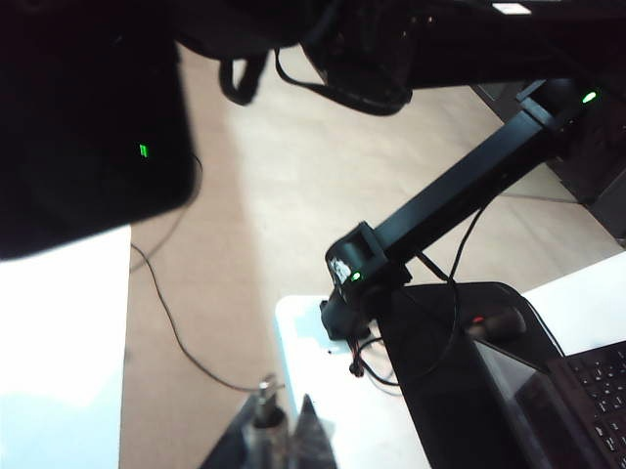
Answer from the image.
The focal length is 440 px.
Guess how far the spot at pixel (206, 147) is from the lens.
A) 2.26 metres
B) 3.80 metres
A
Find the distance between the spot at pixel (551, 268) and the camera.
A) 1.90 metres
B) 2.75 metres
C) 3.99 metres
B
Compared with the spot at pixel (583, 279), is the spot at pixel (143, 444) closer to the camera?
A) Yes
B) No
B
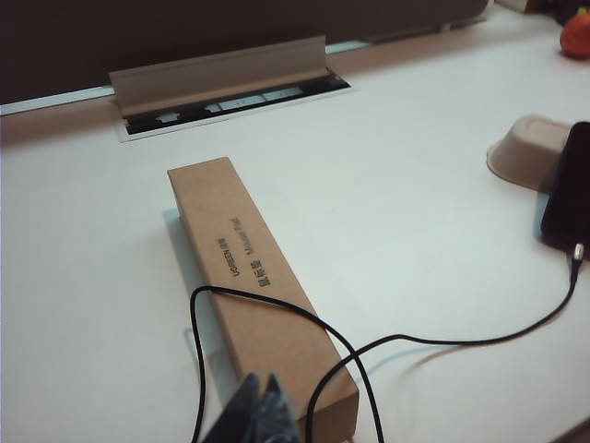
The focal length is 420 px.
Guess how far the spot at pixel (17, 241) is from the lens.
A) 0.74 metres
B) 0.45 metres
B
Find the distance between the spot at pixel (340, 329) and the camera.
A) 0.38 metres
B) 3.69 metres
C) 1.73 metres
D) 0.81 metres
A
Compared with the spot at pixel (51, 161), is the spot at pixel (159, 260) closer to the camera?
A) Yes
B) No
A
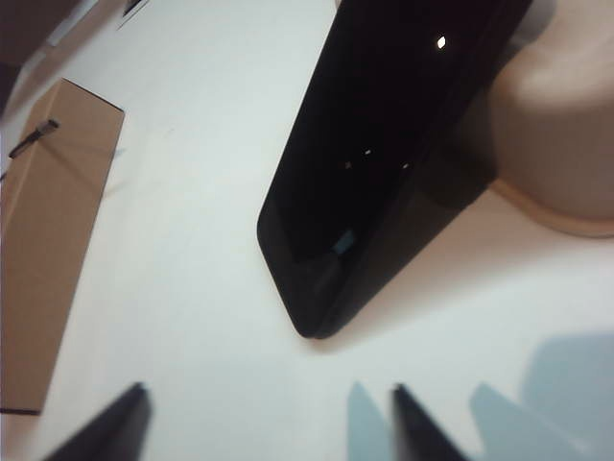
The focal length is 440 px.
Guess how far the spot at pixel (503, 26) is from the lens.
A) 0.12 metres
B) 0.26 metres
A
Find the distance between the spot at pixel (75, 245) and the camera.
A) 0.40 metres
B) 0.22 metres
A
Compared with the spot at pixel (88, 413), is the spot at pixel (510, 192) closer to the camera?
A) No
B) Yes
B
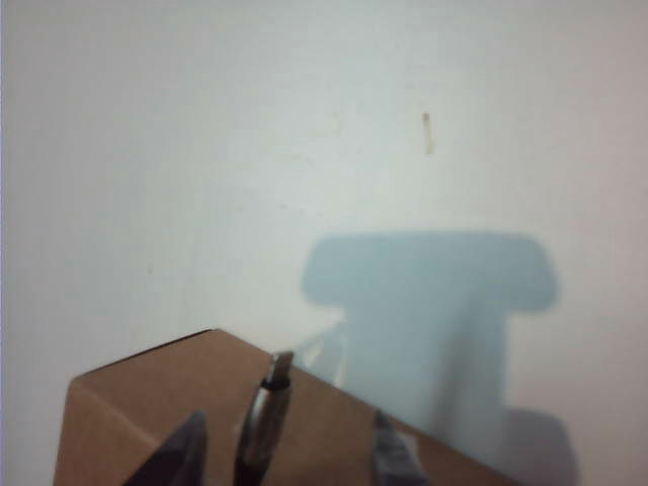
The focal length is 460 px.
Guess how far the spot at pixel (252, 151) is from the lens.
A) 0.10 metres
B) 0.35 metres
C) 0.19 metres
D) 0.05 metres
C
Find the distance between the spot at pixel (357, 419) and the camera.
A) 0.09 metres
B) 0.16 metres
B
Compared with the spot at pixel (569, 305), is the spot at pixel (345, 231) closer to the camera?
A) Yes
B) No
B
